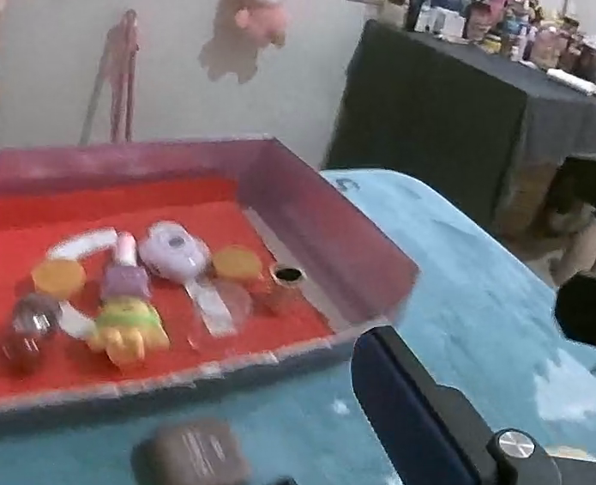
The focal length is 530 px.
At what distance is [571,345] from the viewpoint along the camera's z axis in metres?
0.429

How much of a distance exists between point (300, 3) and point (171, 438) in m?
1.458

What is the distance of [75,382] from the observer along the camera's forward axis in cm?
28.5

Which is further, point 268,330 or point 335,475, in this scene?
point 268,330

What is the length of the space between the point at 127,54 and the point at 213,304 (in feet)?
3.519

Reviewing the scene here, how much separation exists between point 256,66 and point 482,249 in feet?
3.771

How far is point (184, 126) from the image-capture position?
1501mm

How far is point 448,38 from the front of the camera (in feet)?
5.377

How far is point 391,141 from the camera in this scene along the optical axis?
62.33 inches

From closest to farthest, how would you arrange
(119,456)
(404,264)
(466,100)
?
1. (119,456)
2. (404,264)
3. (466,100)

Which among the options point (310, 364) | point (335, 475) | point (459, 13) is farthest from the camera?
point (459, 13)

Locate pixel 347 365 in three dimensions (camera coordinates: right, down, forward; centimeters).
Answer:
(3.7, 8.4, 36.2)

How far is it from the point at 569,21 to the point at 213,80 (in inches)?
51.00

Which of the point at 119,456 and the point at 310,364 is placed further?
the point at 310,364

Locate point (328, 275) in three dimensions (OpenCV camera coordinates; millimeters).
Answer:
(26, 27, 441)

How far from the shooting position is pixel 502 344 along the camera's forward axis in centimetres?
41.4

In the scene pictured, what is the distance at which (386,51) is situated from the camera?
60.73 inches

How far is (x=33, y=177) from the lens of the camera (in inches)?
15.26

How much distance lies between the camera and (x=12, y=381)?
26.8cm

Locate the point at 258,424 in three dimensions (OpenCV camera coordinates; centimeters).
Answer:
(-1.8, 10.7, 30.1)

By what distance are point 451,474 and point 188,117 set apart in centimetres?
150.8

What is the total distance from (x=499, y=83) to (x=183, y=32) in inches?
33.49
